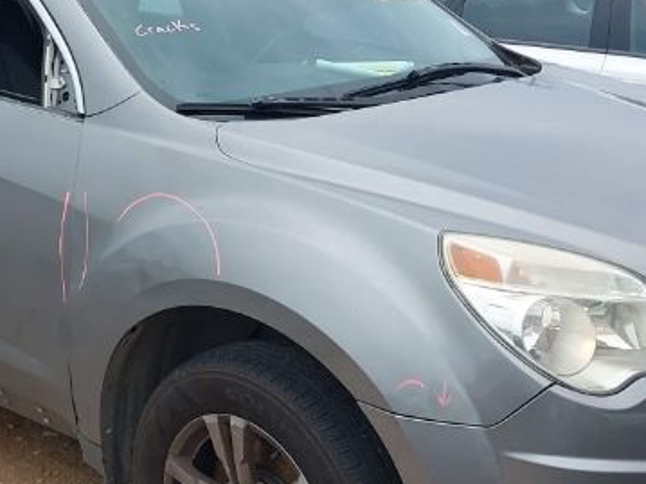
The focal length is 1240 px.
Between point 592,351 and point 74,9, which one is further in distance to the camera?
point 74,9

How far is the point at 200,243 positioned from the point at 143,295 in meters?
0.22

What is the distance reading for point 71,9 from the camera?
3.19 metres

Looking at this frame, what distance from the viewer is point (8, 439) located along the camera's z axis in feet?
13.6

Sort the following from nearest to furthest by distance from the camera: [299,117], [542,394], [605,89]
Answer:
[542,394] < [299,117] < [605,89]

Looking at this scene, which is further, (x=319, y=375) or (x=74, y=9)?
(x=74, y=9)

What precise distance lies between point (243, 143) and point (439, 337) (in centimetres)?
72

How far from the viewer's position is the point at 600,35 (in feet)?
19.6

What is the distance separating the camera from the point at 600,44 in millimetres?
5953

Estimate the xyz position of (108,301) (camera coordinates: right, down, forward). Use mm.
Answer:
(-517, 143, 2948)

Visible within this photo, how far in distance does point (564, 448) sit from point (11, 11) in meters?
2.27

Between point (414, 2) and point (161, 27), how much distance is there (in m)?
1.08

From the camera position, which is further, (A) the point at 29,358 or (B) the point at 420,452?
(A) the point at 29,358

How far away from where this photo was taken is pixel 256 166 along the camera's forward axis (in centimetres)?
279

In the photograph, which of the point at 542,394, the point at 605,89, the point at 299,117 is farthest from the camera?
the point at 605,89

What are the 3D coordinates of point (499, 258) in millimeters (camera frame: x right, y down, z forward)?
(346, 32, 2489)

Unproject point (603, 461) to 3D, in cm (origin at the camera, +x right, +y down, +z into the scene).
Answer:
(52, 41, 238)

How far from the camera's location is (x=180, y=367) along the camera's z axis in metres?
2.87

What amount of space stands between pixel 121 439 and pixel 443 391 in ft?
3.49

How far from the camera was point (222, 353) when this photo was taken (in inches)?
110

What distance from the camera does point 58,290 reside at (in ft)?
10.1

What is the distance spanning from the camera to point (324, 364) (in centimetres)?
257

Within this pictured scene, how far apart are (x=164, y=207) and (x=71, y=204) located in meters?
0.32
